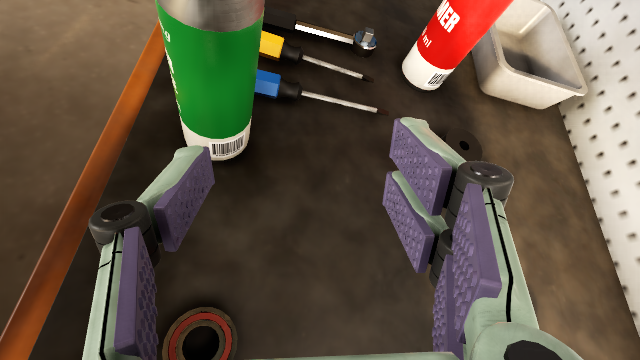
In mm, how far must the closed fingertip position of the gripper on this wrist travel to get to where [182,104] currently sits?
162

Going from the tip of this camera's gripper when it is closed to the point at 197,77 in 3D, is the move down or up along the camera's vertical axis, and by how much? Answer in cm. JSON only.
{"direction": "up", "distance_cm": 6.8}

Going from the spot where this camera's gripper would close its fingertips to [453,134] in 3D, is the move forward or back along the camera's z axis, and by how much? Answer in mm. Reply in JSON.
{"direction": "forward", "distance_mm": 255}

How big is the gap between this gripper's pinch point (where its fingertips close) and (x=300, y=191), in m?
0.194

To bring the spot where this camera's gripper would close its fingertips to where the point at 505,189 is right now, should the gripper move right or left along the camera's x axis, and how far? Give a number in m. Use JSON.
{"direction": "right", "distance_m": 0.058}

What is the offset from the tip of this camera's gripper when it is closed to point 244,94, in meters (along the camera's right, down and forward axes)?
(-0.050, -0.065, 0.107)

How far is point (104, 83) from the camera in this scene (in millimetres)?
1249

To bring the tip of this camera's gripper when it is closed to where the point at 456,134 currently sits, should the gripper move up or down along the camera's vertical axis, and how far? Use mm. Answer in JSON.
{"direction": "up", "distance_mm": 56}

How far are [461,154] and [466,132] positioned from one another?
0.038 meters

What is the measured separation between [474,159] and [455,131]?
4.2cm

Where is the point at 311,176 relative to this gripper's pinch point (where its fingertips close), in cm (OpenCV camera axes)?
(-0.2, -0.3, 20.5)

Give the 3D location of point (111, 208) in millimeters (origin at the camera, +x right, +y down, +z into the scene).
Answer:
(-61, 8, 90)

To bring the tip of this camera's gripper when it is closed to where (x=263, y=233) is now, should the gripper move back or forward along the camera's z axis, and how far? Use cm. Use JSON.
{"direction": "forward", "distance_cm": 16.4}

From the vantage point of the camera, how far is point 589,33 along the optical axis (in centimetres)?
49.2

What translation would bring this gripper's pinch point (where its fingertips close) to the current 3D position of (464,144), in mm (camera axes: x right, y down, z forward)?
(190, -44, 258)

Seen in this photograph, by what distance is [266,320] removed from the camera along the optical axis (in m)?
0.263

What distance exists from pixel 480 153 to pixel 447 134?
0.156 ft

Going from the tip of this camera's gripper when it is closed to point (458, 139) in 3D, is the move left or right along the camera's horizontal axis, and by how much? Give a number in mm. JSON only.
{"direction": "right", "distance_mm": 180}

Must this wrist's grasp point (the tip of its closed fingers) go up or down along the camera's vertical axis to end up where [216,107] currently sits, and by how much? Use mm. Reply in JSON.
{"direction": "up", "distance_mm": 54}

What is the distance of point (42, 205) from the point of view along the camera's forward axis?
39.61 inches
